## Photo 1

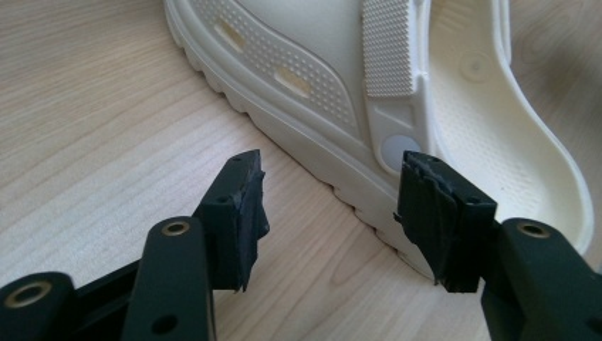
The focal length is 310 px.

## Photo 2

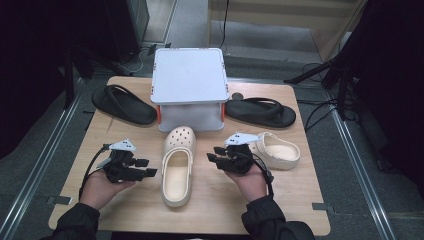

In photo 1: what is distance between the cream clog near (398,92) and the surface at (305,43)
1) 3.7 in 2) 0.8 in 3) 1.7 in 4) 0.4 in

3

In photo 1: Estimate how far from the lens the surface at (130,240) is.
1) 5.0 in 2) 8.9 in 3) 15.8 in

1

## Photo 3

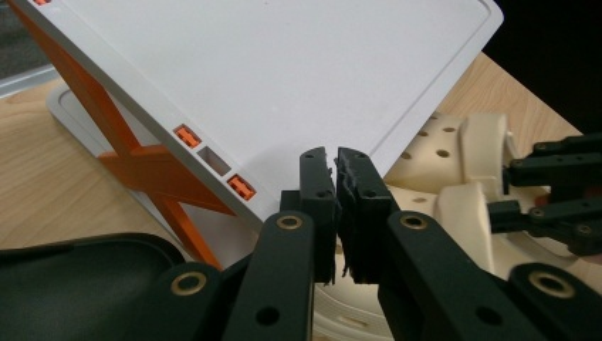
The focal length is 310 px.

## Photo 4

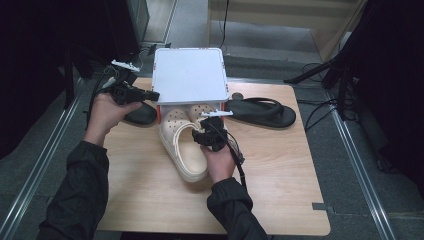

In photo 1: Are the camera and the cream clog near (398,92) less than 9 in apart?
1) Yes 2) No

1

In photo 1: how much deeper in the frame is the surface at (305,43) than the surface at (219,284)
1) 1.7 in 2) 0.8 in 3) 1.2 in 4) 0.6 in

1

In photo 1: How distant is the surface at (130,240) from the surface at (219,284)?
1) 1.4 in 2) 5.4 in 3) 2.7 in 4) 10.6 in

3

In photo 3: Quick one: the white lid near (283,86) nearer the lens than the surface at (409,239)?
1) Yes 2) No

2

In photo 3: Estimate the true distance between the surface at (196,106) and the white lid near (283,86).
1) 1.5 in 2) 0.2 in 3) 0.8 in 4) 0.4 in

1

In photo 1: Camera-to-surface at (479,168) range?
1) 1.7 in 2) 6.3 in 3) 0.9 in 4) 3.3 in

2

